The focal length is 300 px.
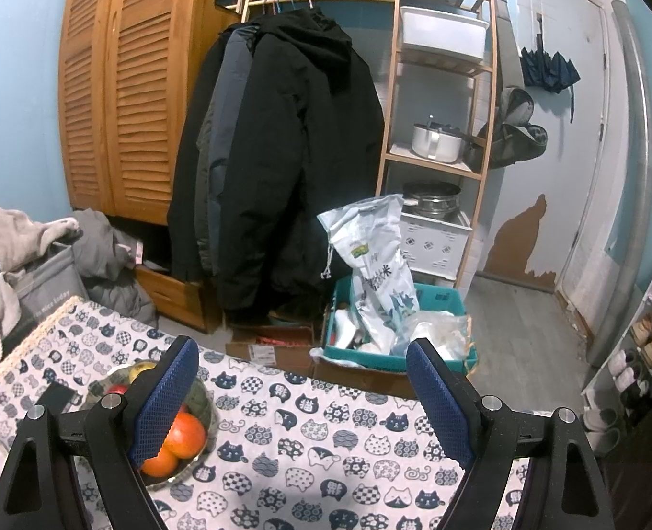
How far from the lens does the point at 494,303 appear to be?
1412 millimetres

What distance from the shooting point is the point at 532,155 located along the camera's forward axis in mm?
660

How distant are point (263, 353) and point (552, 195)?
5.518 feet

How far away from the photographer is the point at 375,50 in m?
0.847

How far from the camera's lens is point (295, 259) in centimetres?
75.3

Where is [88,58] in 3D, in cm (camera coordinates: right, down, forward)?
(-81.5, -73.7, 58.3)

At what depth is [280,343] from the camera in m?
0.933

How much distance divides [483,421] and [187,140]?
0.772 m

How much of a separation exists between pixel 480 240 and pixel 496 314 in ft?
1.650

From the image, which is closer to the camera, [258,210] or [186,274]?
[258,210]

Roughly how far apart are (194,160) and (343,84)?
1.522 ft

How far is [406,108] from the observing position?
91.7 centimetres

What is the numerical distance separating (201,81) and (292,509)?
89.3 centimetres

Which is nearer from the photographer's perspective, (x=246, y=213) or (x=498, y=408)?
(x=498, y=408)

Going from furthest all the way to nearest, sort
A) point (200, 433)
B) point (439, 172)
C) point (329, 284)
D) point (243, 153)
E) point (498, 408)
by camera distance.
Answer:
point (439, 172), point (329, 284), point (243, 153), point (200, 433), point (498, 408)

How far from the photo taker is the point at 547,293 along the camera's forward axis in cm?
154.6

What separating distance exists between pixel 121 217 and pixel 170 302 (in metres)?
0.407

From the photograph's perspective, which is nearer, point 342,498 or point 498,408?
point 498,408

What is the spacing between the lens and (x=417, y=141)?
2.529 ft

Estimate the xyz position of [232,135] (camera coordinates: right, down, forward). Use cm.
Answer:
(-20.4, -28.7, 58.9)

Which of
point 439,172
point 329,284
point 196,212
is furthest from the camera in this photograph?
point 439,172

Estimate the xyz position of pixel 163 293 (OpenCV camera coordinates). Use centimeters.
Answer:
(-60.3, 10.8, 98.3)

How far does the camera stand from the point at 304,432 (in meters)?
0.406
